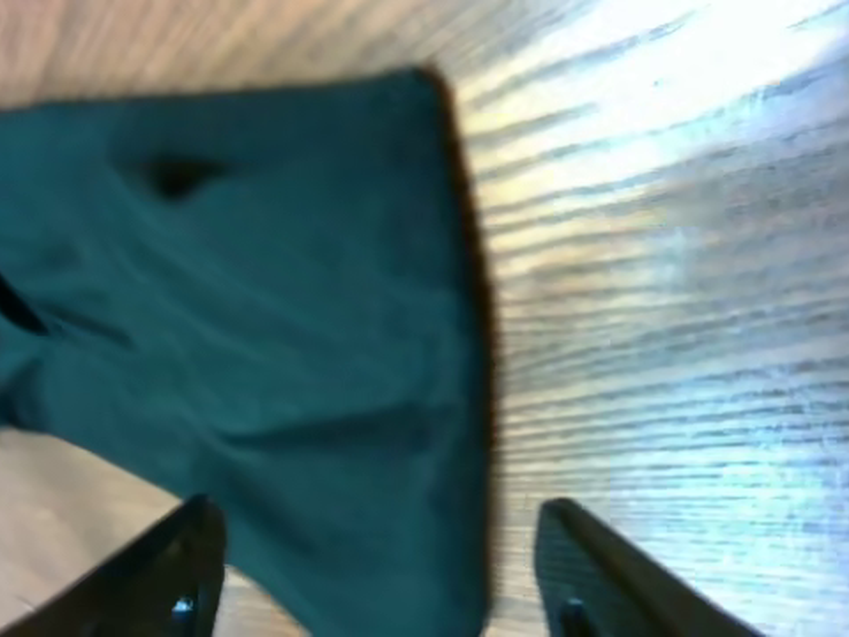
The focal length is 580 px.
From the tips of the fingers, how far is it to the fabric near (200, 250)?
About 0.142 m straight-line.

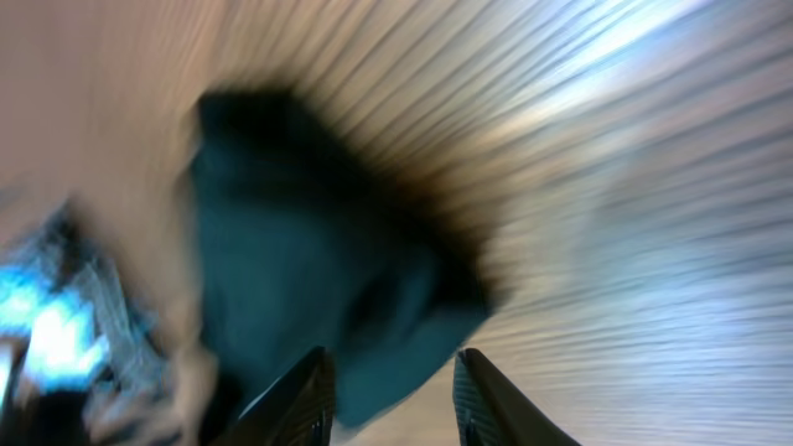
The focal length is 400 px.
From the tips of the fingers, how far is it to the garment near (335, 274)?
About 0.110 m straight-line.

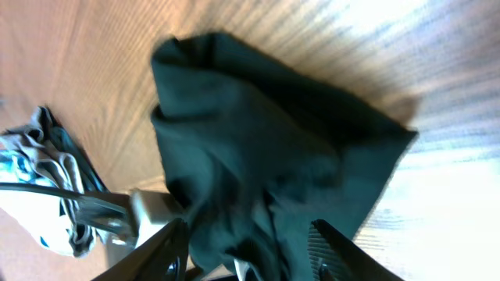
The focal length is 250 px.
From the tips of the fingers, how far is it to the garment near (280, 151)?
About 0.088 m straight-line.

